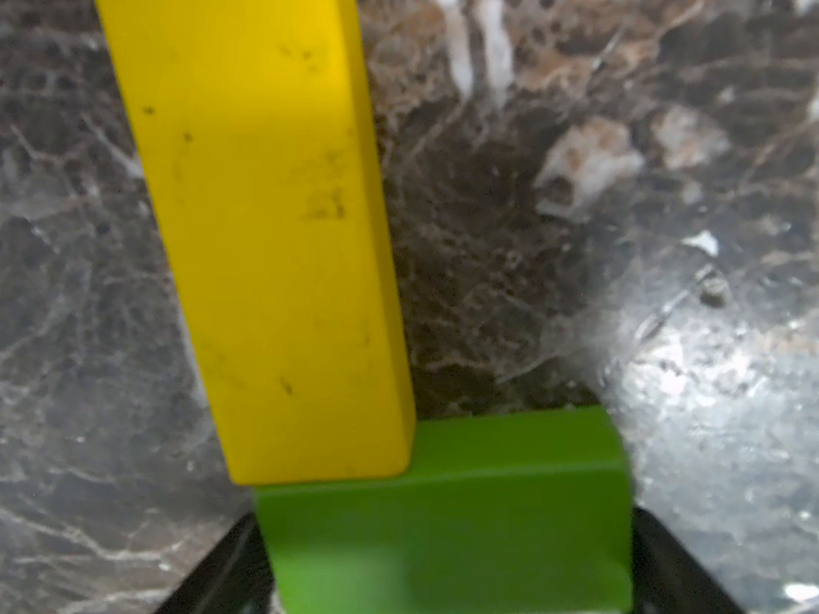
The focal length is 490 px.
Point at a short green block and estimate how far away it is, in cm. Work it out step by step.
Pixel: (495, 532)
Edges: (261, 528), (630, 508)
Size in the image = sqrt((630 - 261)**2 + (528 - 508)**2) = 370 px
Actual size ~ 6.0 cm
Depth = focal length * actual size / size in the image = 490 * 6.0 / 370 = 7.9 cm
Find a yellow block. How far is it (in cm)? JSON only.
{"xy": [282, 65], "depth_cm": 5.9}
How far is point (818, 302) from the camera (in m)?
0.080
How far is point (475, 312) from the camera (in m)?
0.084
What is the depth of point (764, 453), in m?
0.088
